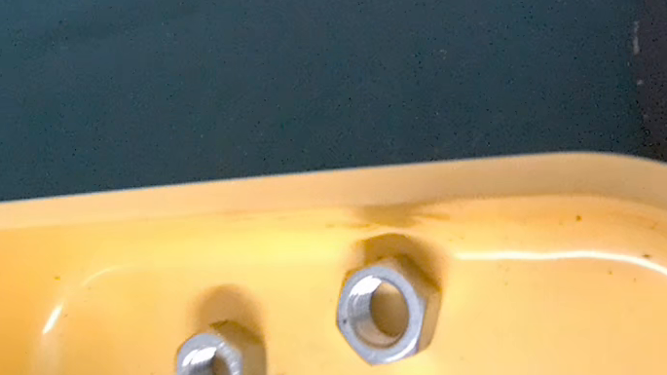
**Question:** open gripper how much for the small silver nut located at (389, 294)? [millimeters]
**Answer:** about 25 millimeters

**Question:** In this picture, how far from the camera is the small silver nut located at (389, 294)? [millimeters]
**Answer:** about 165 millimeters

